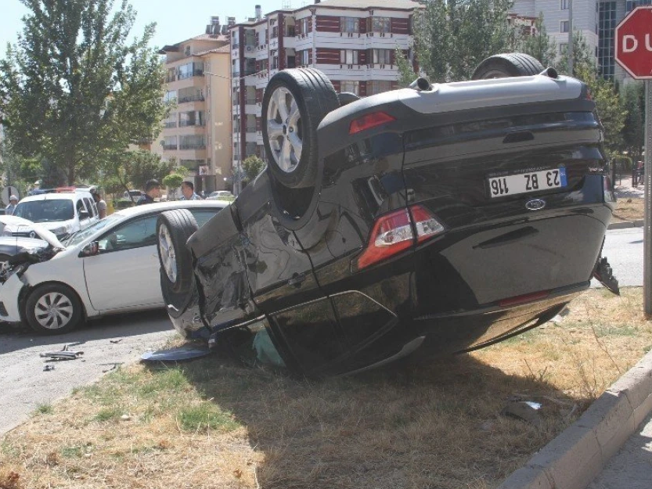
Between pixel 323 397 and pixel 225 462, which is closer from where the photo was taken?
pixel 225 462

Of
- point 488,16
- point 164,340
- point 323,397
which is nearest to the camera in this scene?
point 323,397

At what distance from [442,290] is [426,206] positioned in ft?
1.54

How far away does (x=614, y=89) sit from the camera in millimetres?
53571

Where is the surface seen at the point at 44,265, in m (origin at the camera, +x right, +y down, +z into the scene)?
(-3.35, 0.25, 9.96)

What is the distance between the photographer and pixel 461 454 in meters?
4.22

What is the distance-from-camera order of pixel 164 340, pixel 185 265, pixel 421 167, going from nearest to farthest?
pixel 421 167 < pixel 185 265 < pixel 164 340

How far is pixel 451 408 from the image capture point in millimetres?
5019

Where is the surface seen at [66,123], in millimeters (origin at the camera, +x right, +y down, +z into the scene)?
(-10632, -4979, 34376)

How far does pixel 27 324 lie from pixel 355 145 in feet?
23.0

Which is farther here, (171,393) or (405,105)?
(171,393)

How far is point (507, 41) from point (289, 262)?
27.2 meters

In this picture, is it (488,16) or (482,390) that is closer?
(482,390)

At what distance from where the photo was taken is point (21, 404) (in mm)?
6433

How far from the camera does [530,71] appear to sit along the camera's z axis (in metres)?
5.22

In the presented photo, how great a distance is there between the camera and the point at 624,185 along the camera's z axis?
45.9 metres

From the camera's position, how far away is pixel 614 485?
4118 mm

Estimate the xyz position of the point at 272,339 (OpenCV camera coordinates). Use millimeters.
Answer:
(-359, 639, 5665)

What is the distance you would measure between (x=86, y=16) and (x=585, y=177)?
107ft

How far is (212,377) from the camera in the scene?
6.23m

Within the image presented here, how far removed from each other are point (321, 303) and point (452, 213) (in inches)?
43.8

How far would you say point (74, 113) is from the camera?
3422 centimetres

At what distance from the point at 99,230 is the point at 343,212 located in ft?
20.7
